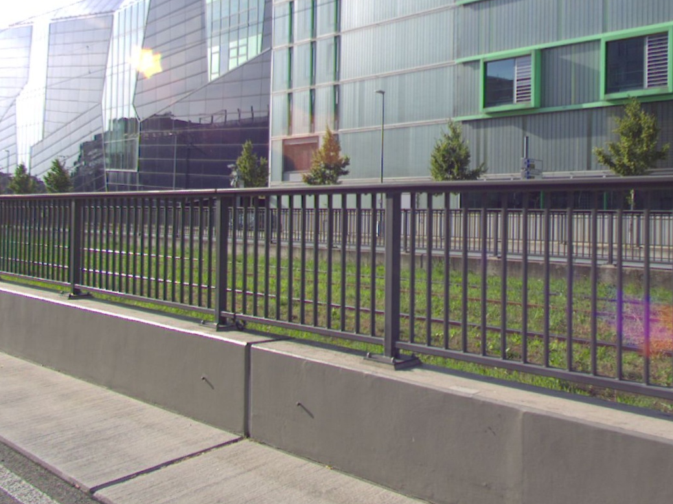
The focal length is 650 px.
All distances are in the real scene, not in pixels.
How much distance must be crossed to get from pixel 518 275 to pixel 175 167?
54.2m

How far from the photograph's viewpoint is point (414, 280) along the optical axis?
12.9 metres

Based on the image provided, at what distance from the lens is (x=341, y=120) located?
47.3 m

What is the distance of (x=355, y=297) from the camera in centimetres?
996

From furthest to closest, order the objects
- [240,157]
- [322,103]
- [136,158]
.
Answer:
[136,158] → [240,157] → [322,103]

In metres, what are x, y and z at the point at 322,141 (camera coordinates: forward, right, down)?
(48.73, -1.04, -8.16)

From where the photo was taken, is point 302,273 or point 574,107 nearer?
point 302,273

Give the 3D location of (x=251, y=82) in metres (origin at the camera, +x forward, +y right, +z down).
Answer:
(54.57, -7.12, -13.98)

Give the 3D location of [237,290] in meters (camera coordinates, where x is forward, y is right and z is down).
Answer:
(10.99, -1.63, 0.62)

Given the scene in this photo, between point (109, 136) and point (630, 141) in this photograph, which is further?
point (109, 136)

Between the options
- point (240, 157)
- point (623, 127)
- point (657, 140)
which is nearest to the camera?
point (657, 140)

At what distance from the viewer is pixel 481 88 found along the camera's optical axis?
3783cm

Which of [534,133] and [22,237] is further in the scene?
[534,133]

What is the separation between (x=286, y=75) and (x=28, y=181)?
42.3 meters

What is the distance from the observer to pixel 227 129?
57269mm

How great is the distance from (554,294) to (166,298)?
622 cm

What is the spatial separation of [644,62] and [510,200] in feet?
108

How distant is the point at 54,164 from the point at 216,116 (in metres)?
23.2

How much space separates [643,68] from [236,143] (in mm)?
34926

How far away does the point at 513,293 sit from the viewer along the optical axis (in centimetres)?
1053

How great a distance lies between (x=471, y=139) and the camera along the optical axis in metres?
39.3

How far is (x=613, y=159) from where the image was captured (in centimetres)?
2758

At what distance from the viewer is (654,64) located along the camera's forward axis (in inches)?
1478
